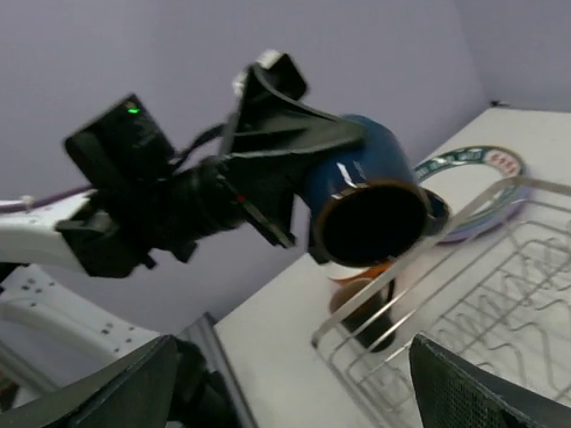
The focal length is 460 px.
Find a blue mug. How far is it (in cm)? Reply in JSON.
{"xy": [356, 179], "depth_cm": 22.9}
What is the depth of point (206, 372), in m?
0.634
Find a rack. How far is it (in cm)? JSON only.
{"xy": [544, 300], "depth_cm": 50.8}
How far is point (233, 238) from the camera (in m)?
0.869
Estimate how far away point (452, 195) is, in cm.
70.1
